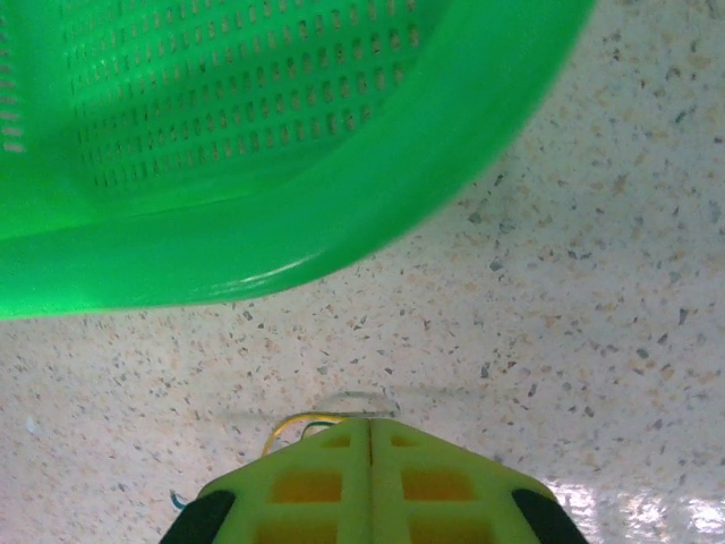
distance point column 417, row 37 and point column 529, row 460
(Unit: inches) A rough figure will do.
Approximately 6 inches.
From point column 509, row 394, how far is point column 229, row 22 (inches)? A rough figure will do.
Approximately 7 inches.
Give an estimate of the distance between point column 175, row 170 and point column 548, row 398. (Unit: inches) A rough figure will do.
Approximately 7 inches.
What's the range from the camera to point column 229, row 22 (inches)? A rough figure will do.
Approximately 7 inches.
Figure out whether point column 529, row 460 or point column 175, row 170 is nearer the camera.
Point column 529, row 460.
